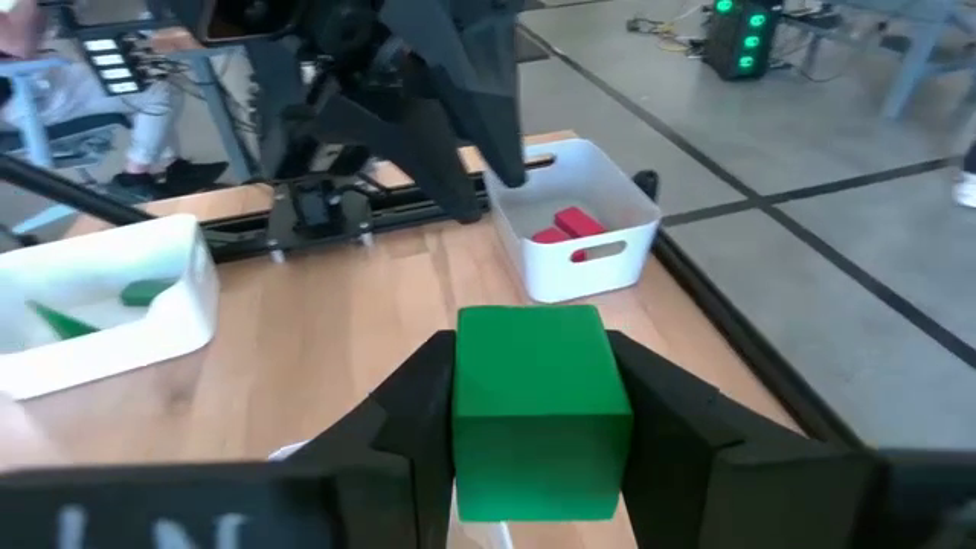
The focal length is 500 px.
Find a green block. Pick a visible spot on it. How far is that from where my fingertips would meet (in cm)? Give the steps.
Where the fingertips would meet: pixel (535, 356), depth ≈ 10.9 cm
Green block: pixel (537, 366), depth ≈ 9.0 cm
Forward = object depth - fingertip depth = 9.0 - 10.9 = -1.9 cm
Right of the fingertips ≈ -0.1 cm
Down from the fingertips ≈ -0.1 cm
Total distance = sqrt(forward^2 + right^2 + down^2) = sqrt((-1.9)^2 + (-0.1)^2 + (-0.1)^2) = 1.9 cm
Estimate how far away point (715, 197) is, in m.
2.04
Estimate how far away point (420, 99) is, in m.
0.23
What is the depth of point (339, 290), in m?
0.55
